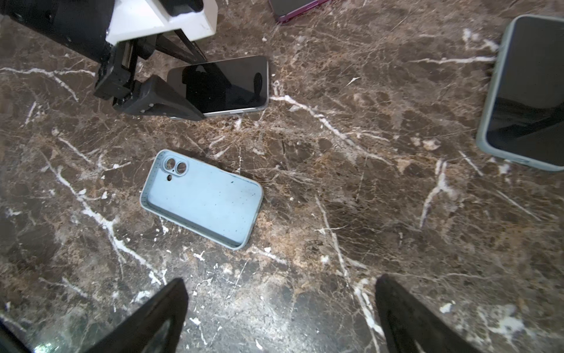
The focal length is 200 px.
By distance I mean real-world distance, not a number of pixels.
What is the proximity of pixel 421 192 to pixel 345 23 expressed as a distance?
219 mm

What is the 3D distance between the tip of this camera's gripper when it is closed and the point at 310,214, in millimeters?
127

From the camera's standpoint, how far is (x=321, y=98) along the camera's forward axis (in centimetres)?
24.3

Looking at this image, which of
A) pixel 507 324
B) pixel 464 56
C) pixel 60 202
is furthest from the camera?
pixel 60 202

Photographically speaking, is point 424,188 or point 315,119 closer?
point 424,188

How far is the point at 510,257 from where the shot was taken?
17.9 cm

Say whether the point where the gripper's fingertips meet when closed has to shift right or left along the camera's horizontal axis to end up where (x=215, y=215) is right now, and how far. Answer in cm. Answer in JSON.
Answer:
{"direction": "left", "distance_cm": 7.8}

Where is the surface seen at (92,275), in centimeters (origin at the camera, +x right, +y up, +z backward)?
(-24.0, -11.8, -24.8)

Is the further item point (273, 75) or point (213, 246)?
point (273, 75)

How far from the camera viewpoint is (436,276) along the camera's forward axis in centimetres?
18.5

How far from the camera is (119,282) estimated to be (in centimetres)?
23.9

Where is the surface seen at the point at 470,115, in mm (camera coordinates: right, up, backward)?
(201, 60, -210)

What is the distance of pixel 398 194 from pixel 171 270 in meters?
0.267

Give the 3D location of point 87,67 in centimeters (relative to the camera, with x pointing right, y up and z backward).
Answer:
(-32.3, 16.7, -32.5)

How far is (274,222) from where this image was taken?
8.72 inches

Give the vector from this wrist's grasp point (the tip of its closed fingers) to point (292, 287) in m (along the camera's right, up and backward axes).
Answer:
(0.011, -0.059, -0.111)

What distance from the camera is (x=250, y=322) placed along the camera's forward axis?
205mm

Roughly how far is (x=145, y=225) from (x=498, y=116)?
0.408 m

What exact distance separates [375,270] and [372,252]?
0.053 ft

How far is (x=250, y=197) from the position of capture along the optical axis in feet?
0.757

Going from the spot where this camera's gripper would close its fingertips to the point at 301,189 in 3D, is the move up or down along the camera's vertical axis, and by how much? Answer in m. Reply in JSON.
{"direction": "up", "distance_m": 0.035}

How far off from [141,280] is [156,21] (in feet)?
0.840

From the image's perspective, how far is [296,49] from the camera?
26.3cm

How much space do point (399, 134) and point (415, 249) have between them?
0.367 feet

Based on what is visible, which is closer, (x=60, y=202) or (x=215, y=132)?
(x=215, y=132)

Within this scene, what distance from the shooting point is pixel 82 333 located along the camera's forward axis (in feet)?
0.769

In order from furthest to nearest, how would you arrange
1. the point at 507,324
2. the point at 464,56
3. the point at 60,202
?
the point at 60,202 > the point at 464,56 > the point at 507,324
